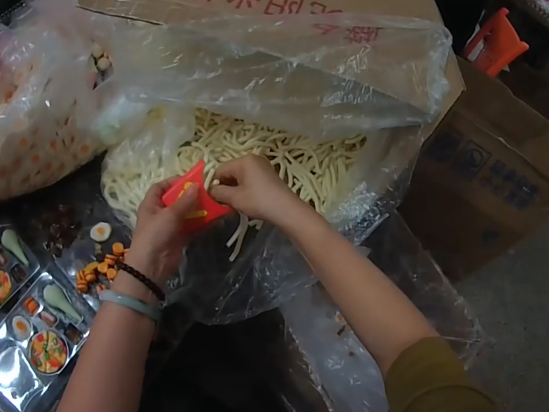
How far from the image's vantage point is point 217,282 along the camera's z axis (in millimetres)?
468

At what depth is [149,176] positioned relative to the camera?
515 millimetres

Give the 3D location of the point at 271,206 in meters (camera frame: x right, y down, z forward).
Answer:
(-0.003, 0.000, 0.382)

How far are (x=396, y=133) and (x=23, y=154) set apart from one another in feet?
1.682

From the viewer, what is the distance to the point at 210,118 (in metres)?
0.586

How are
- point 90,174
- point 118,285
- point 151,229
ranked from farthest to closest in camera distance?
point 90,174, point 151,229, point 118,285

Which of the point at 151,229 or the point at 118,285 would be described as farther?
the point at 151,229

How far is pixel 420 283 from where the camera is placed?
0.811 m

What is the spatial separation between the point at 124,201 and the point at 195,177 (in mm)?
152

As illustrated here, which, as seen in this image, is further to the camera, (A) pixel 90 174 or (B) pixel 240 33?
(A) pixel 90 174

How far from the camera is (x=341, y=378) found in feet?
1.888

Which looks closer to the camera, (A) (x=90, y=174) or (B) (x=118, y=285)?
(B) (x=118, y=285)

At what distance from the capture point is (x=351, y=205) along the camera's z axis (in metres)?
0.496

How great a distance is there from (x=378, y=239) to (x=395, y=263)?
77 millimetres

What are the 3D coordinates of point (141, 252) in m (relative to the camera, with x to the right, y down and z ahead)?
(-0.141, 0.049, 0.354)

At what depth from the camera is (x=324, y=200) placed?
0.561 m

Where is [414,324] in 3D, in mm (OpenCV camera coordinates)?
(152, 128, 346)

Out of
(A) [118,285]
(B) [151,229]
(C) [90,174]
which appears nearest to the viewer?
(A) [118,285]

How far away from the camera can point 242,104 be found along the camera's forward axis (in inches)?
14.84

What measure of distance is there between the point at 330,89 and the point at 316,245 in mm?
176

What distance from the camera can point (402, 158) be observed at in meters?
0.443

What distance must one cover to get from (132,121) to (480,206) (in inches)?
36.70

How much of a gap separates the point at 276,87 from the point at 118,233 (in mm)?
303
